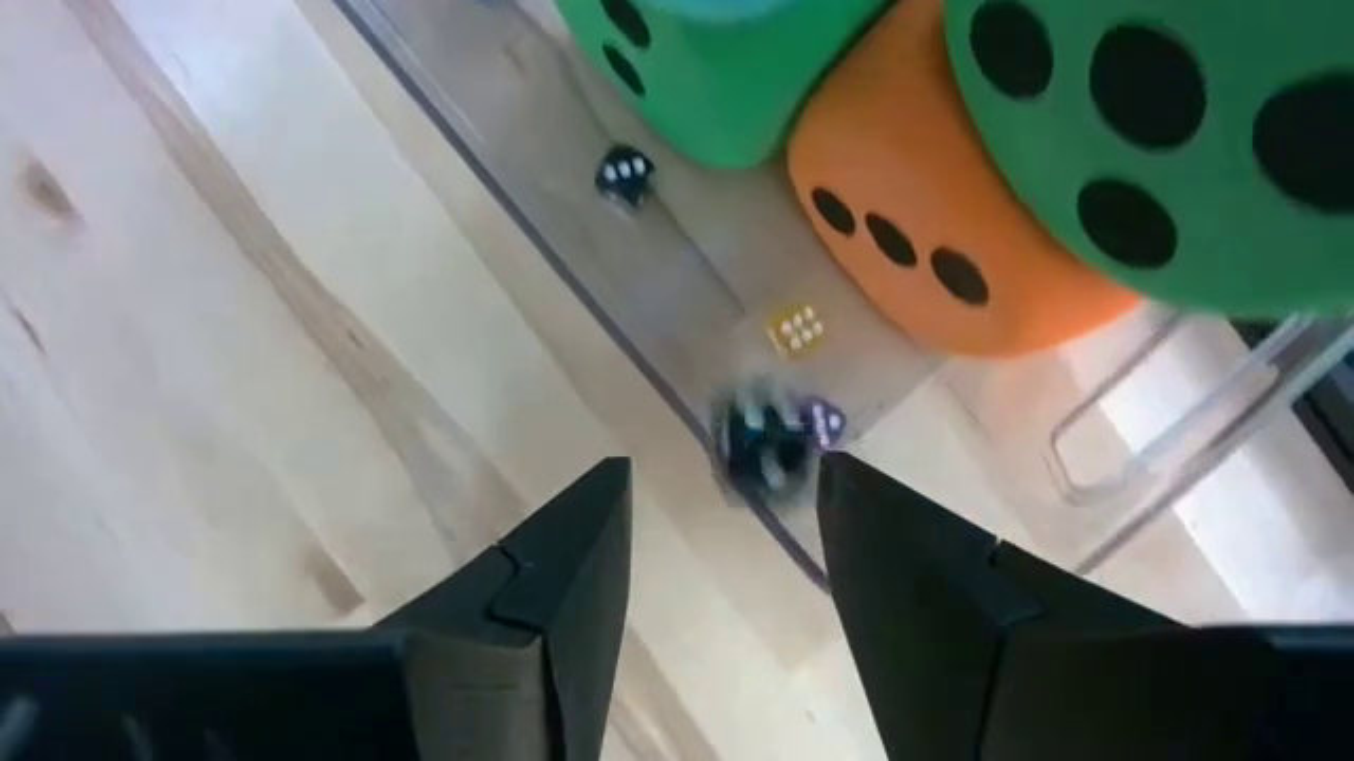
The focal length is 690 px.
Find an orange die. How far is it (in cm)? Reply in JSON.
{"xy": [934, 235], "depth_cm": 15.6}
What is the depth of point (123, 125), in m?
0.21
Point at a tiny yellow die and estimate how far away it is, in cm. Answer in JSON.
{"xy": [796, 326], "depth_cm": 21.5}
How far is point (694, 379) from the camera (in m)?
0.21
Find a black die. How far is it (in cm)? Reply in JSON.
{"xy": [627, 168], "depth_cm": 20.5}
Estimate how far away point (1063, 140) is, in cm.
11.3
